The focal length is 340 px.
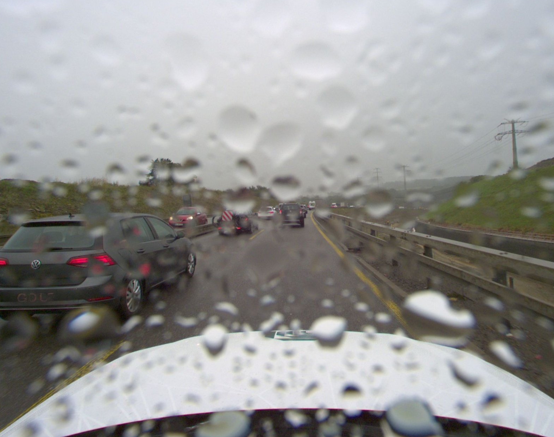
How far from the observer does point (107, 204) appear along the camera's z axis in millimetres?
38908

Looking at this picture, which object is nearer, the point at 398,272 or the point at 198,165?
the point at 398,272

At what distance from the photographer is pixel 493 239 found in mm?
76408

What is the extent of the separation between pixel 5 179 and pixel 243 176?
88.5 feet

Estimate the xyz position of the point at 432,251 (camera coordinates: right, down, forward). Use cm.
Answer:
(261, 54, 568)

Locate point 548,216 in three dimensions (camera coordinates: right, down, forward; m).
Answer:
(55.26, -0.56, 67.57)

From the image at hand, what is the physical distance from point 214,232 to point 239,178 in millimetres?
4882

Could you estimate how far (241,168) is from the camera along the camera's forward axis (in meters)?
16.8

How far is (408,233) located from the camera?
630 centimetres

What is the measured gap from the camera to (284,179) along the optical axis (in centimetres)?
2211

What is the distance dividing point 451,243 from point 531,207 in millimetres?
92533

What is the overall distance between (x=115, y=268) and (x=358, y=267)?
5.42 meters

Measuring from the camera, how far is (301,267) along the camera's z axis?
27.1 feet

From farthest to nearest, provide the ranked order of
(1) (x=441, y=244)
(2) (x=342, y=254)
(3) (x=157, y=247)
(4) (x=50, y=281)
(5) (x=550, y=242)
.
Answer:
(5) (x=550, y=242) > (2) (x=342, y=254) > (3) (x=157, y=247) > (1) (x=441, y=244) > (4) (x=50, y=281)

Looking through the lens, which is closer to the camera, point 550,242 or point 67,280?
point 67,280

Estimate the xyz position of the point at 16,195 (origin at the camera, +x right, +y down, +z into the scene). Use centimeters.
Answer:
(-2070, -190, 2788)

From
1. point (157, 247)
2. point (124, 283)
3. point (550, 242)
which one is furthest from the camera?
point (550, 242)

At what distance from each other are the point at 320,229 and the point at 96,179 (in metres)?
35.3

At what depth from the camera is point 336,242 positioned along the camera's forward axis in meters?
13.0

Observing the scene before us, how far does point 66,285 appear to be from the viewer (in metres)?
3.81

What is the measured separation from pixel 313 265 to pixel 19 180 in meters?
35.7

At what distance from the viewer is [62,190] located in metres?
35.5

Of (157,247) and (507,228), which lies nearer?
(157,247)
